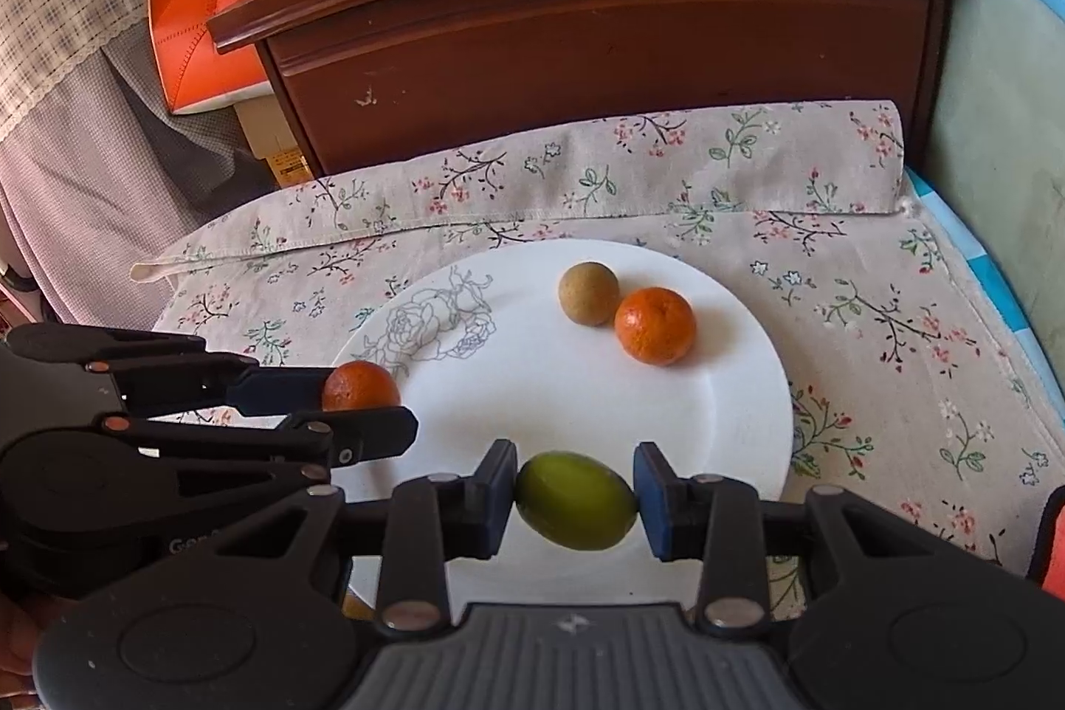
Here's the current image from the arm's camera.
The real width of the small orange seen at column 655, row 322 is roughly 3 cm.
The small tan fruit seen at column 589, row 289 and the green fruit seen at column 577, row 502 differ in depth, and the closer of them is the green fruit.
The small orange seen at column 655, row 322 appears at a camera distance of 22 cm.
